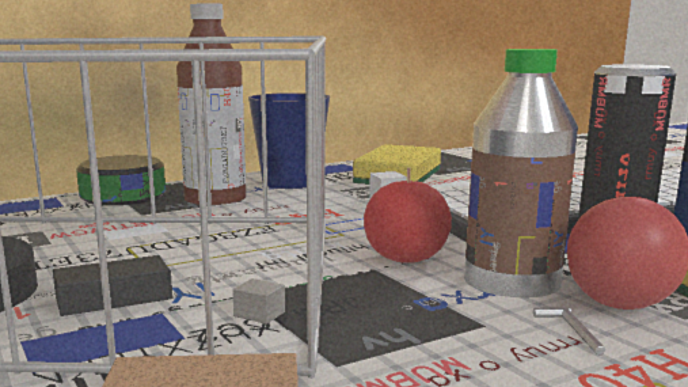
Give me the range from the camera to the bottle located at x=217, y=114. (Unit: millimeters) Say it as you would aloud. six hundred fifty-three millimetres
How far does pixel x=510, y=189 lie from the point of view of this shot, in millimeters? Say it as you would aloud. four hundred thirty-three millimetres
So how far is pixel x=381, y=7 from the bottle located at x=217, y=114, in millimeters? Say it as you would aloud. five hundred twenty-seven millimetres
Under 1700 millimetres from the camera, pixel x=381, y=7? yes
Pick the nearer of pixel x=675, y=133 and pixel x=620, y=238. pixel x=620, y=238
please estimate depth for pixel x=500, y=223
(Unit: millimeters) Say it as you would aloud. four hundred forty millimetres
